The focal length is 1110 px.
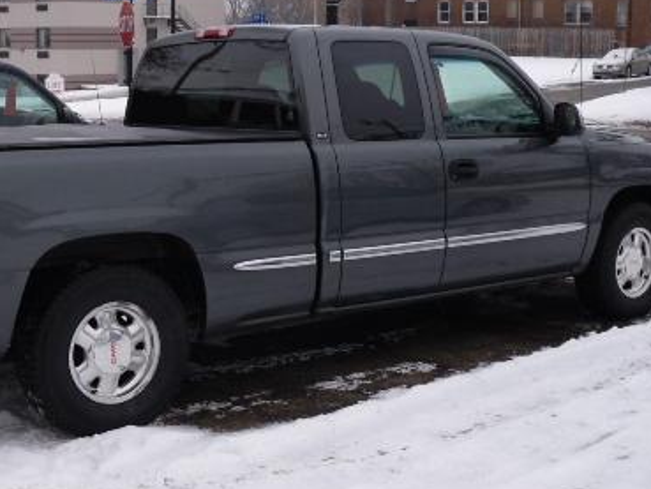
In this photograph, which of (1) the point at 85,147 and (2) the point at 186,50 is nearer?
(1) the point at 85,147

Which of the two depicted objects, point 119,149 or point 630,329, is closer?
point 119,149

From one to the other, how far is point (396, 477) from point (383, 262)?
154 centimetres

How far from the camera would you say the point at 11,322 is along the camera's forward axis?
4.70 metres

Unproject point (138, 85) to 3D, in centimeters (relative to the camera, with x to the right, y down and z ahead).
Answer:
(-113, -96, 667)

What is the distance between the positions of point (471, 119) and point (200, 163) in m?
1.95

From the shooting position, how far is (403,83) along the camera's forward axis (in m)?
6.20

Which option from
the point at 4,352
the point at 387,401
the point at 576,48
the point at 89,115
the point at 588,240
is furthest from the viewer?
the point at 576,48

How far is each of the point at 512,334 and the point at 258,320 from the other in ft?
7.37

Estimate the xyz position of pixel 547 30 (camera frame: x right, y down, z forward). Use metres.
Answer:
(13.16, -12.70, 67.11)

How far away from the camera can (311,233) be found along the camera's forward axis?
221 inches

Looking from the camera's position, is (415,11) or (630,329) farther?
(415,11)

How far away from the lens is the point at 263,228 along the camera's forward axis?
5418 mm

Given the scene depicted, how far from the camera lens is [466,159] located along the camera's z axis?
6312 mm

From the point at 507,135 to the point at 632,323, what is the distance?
5.39ft

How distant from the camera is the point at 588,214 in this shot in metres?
7.11

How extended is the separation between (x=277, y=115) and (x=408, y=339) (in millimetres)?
1904

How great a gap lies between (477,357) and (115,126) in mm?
2494

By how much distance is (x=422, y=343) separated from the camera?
22.7ft

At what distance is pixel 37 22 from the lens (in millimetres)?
66323

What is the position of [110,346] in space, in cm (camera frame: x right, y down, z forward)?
(-98, 47, 503)

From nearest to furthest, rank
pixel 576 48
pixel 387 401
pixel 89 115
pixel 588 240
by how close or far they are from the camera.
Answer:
pixel 387 401, pixel 588 240, pixel 89 115, pixel 576 48

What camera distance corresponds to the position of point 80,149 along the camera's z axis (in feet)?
16.0
